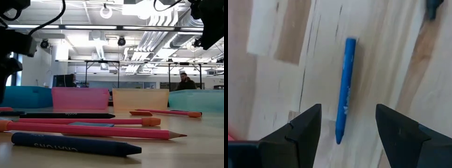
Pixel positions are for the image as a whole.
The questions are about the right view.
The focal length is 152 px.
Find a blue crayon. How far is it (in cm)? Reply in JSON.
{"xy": [346, 84], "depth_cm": 12.1}
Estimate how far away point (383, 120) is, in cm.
9.1
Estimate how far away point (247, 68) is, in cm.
12.6
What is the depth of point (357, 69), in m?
0.12
